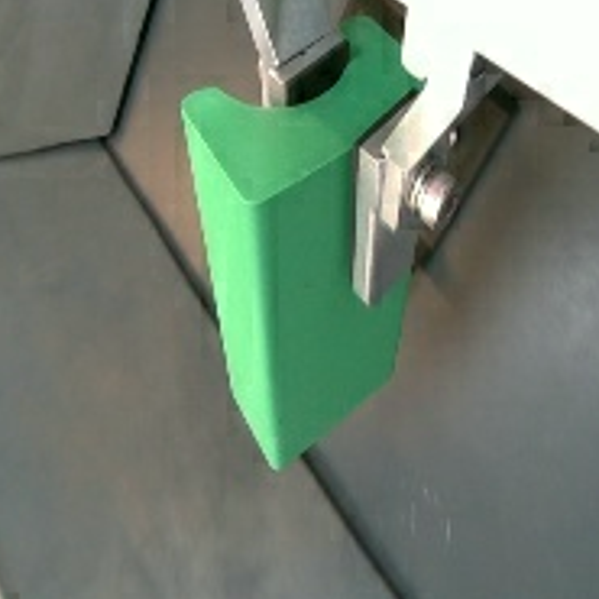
Prompt: Distance from camera to the point at (72, 370): does it exceed 20 centimeters?
Response: Yes.

Prompt: Judging from the image, how far is the point at (383, 237) from the point at (40, 354)? I need it in centimeters.
Response: Roughly 36.5 centimeters.

Prompt: What's the distance from my viewpoint to the point at (199, 590)? I need it in centimeters.
Response: Roughly 33.8 centimeters.

Prompt: i need the depth for the point at (383, 237)
I need it in centimeters.
Response: Roughly 13.1 centimeters.

Prompt: Nearer to camera: the point at (40, 354), or the point at (454, 241)?
Response: The point at (454, 241).

Prompt: Say the depth of the point at (199, 283). I need it in centimeters.
Response: Roughly 43.1 centimeters.

Prompt: Range to the point at (322, 335)? I need it in centimeters.
Response: Roughly 15.7 centimeters.

Prompt: How distant is the point at (199, 590) from the point at (199, 283)? I need it in centimeters.
Response: Roughly 18.5 centimeters.

